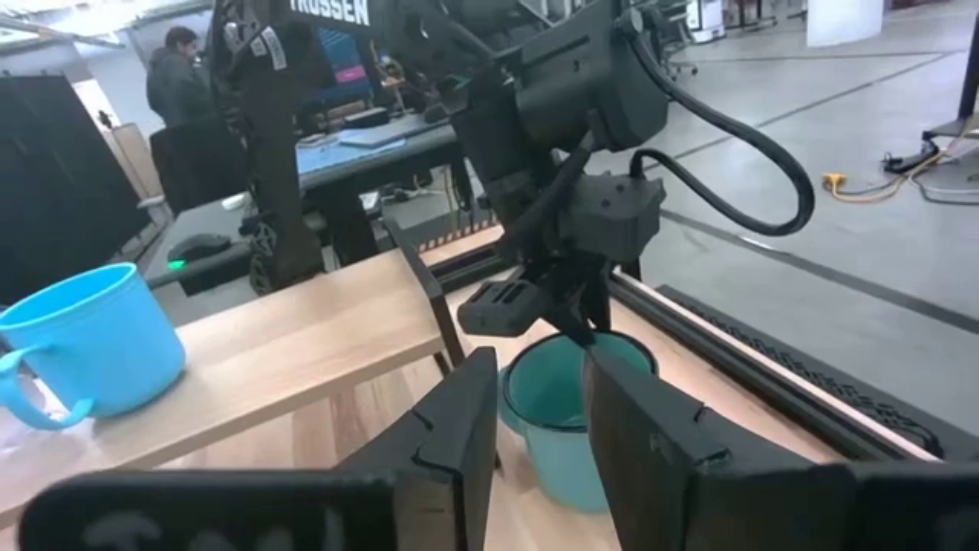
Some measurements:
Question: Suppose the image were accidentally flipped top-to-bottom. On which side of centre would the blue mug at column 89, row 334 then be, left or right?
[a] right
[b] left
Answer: b

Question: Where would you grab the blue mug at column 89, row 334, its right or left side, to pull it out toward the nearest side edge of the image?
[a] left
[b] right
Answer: a

